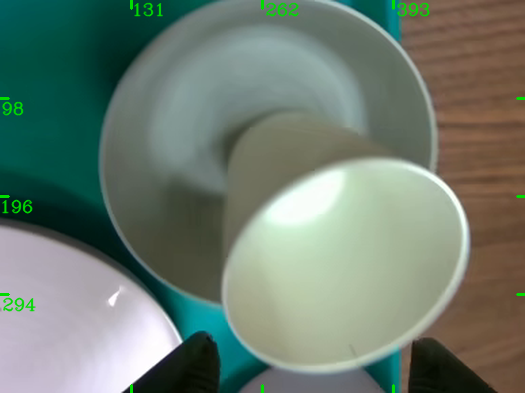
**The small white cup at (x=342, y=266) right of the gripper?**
Yes

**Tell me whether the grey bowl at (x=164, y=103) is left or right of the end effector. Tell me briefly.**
Hmm, left.

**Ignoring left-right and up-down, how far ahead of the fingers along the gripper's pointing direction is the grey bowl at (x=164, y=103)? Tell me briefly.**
Roughly 0.104 m ahead of the tips.

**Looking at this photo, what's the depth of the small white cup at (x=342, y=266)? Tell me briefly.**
About 0.177 m.

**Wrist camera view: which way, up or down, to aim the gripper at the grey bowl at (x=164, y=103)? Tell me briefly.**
Up.

